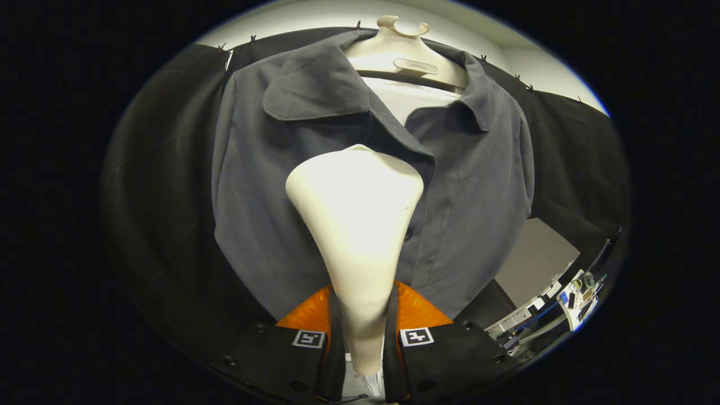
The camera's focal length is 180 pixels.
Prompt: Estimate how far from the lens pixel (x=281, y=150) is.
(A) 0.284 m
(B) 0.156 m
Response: (B) 0.156 m

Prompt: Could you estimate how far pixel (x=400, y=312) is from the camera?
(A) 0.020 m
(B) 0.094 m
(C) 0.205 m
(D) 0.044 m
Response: (B) 0.094 m

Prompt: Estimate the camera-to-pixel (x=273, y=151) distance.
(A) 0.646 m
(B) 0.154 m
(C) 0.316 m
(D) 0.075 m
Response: (B) 0.154 m

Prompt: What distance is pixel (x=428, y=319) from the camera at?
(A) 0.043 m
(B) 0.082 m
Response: (B) 0.082 m

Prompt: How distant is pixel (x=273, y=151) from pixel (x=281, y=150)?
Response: 0.009 m

